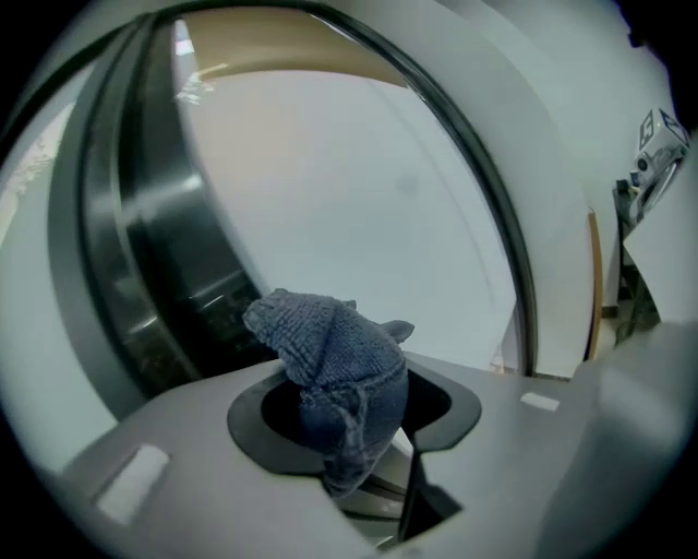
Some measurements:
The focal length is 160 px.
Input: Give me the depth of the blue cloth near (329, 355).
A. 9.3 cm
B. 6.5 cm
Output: B
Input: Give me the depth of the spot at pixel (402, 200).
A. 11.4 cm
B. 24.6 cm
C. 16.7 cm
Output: B
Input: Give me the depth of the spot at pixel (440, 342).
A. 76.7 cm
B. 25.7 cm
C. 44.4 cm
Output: B
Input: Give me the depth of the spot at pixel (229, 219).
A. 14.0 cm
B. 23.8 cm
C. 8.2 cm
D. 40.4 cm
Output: A
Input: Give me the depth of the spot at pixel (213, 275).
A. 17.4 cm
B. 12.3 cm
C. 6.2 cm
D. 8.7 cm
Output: B
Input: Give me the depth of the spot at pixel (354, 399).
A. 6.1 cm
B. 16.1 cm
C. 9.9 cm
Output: A
